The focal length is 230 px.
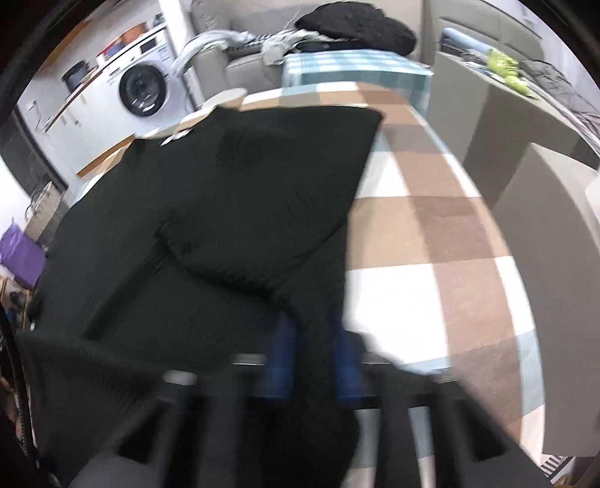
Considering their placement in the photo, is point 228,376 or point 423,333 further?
point 423,333

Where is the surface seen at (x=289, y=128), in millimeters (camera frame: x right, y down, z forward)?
(-24, -154, 240)

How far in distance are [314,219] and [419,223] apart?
9.1 cm

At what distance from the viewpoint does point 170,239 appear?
0.177m

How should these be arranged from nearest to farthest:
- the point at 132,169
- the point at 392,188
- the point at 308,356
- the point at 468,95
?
the point at 308,356 < the point at 392,188 < the point at 132,169 < the point at 468,95

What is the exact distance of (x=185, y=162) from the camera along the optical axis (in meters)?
0.245

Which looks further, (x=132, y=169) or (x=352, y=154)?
(x=132, y=169)

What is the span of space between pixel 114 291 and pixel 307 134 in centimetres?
25.4

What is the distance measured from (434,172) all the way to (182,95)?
6.417 ft

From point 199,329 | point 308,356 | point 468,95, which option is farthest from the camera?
point 468,95

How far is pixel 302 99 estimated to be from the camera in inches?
13.16

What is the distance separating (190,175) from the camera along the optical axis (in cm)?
22.8

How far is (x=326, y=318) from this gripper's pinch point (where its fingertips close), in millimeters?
9

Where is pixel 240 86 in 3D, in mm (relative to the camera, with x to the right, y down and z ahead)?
(-475, -1190, 1204)

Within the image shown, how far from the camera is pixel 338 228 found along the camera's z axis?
0.170 meters

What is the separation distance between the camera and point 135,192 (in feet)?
0.779

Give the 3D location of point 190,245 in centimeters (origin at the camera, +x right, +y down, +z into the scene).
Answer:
(-9.8, -1.1, 17.1)

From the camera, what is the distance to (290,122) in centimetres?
24.8

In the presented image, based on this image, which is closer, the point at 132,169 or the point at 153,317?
the point at 153,317

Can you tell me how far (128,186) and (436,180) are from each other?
1.332 ft

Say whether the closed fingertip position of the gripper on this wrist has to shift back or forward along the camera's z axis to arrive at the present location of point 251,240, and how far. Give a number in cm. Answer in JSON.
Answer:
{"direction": "forward", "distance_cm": 3.2}

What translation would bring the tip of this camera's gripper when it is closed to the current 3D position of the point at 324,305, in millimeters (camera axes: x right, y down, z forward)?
(8, -10, 2)

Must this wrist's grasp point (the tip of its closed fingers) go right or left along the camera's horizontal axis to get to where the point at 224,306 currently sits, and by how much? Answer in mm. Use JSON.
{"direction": "left", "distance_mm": 59}

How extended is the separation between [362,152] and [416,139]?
106 mm

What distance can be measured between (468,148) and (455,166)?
405 millimetres

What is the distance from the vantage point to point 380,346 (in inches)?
5.36

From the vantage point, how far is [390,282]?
0.156 metres
